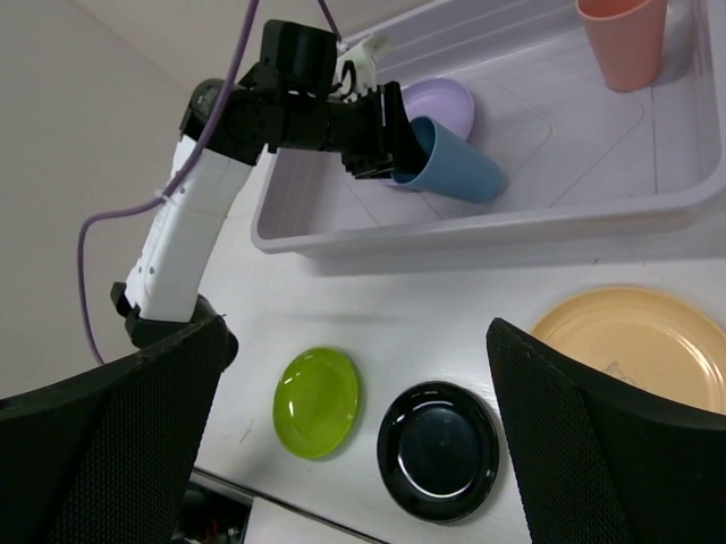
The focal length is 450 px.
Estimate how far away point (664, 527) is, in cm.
6.2
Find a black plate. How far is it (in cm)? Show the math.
Pixel: (437, 436)
Edges: (438, 382), (438, 521)
Apparent size = 521 − 382 = 139 px
Physical size ≈ 14.7 cm
Distance from the camera = focal length × physical size / apparent size = 450 × 14.7 / 139 = 47.6 cm
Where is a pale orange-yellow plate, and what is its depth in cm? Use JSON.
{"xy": [639, 334], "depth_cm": 44.2}
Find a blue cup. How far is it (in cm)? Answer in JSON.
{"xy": [459, 172], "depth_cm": 54.1}
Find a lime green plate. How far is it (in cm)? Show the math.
Pixel: (315, 396)
Edges: (315, 348), (315, 458)
Apparent size = 458 − 348 = 110 px
Physical size ≈ 15.0 cm
Distance from the camera = focal length × physical size / apparent size = 450 × 15.0 / 110 = 61.4 cm
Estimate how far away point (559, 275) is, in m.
0.51
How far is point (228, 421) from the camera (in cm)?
71.5
